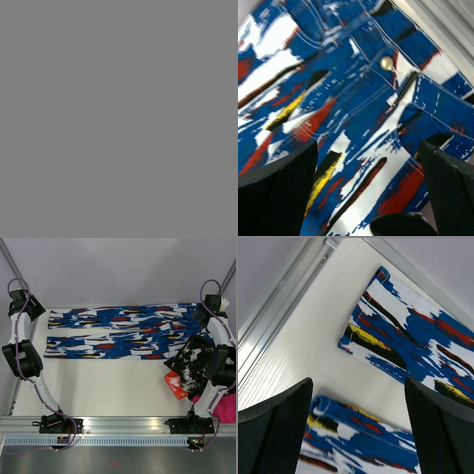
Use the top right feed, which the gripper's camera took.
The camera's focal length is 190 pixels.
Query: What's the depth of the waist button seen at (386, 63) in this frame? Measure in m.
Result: It's roughly 0.25 metres from the lens.
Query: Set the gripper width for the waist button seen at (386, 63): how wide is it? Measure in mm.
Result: About 17 millimetres.
